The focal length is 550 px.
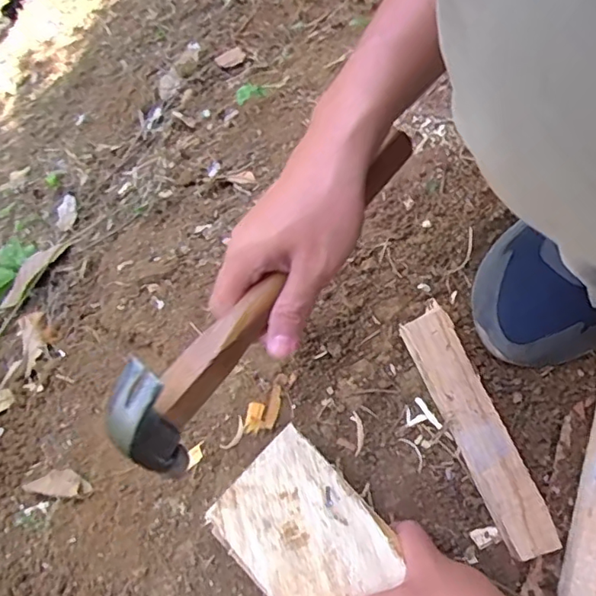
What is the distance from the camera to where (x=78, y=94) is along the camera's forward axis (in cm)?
193.7

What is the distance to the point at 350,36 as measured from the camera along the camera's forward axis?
0.698m

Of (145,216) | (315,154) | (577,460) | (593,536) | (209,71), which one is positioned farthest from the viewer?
(209,71)

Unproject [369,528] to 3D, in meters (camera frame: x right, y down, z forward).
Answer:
(0.050, 0.162, 0.384)

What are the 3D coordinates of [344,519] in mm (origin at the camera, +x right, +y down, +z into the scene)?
(33, 157, 387)

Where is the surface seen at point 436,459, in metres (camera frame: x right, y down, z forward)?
(0.109, 0.127, 0.429)

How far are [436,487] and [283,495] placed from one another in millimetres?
122

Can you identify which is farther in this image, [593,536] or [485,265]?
[485,265]

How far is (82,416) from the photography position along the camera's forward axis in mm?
636

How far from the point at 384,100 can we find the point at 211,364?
0.185 metres

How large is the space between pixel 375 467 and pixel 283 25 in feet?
2.274

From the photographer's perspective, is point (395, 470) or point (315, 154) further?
point (395, 470)

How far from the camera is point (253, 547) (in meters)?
0.386

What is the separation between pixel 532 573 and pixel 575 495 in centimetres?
6.6

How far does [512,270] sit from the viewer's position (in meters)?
0.435

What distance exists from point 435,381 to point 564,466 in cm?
11.8

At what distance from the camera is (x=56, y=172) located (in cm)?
110.5

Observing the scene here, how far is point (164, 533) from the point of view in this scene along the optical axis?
455 mm

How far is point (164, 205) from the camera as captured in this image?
2.371ft

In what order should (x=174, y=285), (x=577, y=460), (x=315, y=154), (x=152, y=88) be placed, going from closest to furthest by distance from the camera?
(x=315, y=154)
(x=577, y=460)
(x=174, y=285)
(x=152, y=88)

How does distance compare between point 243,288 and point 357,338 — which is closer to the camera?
point 243,288

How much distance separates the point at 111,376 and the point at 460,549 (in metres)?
0.419

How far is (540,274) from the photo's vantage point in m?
0.423
